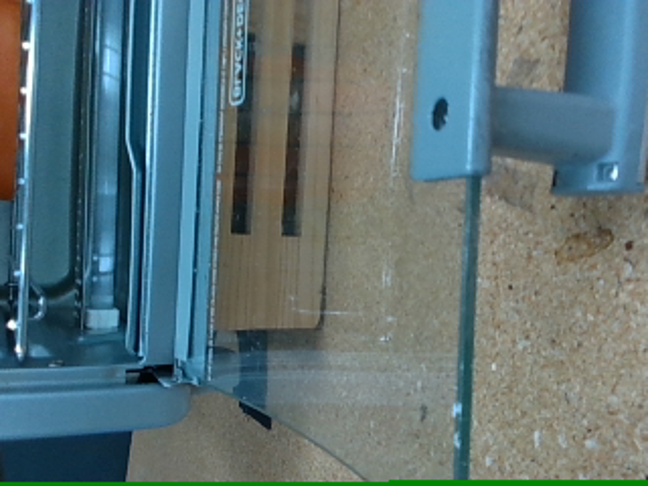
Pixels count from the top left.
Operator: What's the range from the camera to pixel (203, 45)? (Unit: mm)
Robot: 261 mm, roughly.
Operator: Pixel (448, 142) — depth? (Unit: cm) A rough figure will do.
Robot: Roughly 13 cm from the viewpoint.
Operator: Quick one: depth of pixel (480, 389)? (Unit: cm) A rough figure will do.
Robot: Roughly 20 cm.
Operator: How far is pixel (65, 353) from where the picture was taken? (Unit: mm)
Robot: It's roughly 275 mm from the lens.
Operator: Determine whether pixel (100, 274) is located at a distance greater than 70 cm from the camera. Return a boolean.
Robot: false
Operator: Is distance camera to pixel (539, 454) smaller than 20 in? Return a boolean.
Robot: true
